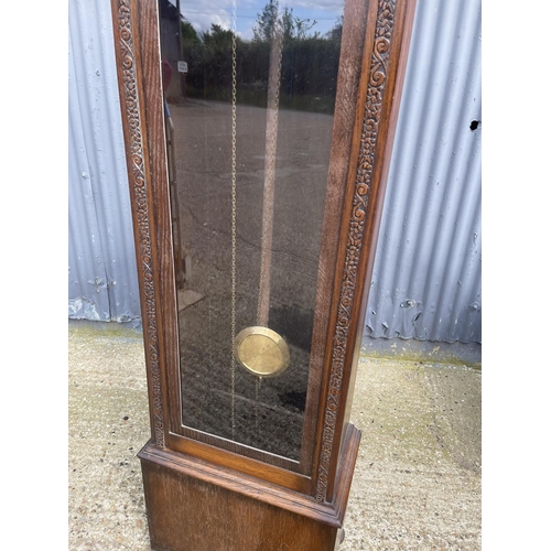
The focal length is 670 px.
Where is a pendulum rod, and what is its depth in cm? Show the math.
Position in the image: (270, 171)
Edges: (261, 325), (277, 17)
Size in pixels = √((277 - 261)² + (325 - 17)²) = 308 px
Physical size ≈ 47.0 cm
Distance from the camera = focal length · physical size / size in pixels = 670 · 47.0 / 308 = 102.2 cm
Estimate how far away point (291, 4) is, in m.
0.942
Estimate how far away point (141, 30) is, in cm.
96.8
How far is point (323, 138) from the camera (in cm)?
96.3
